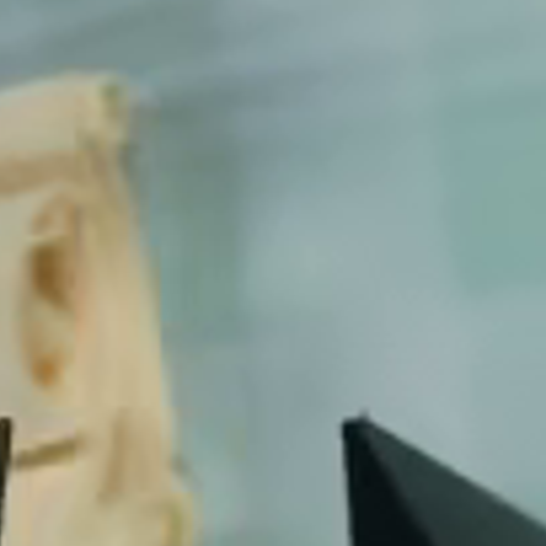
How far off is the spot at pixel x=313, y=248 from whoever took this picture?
Approx. 23.8 centimeters.
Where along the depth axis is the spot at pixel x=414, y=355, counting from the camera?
Approx. 23.4 centimeters.
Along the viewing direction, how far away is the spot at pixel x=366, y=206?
Approx. 23.5 centimeters.
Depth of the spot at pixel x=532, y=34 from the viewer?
Approx. 22.6 centimeters.
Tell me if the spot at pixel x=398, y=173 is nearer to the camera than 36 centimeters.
Yes.
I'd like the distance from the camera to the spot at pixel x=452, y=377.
Approx. 23.3 centimeters.
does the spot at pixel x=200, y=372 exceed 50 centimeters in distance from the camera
No.
